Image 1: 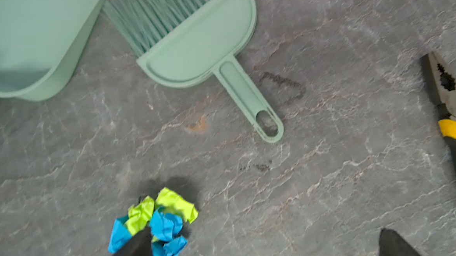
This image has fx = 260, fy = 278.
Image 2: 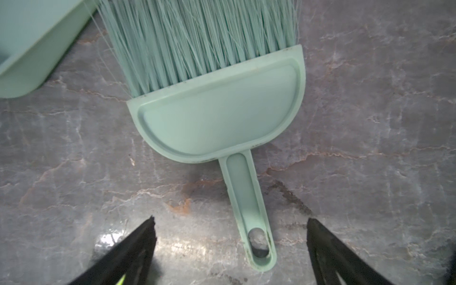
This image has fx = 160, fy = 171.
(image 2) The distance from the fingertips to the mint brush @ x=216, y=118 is 2.7 inches.
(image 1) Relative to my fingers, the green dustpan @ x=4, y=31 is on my left.
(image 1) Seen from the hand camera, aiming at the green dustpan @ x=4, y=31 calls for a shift up.
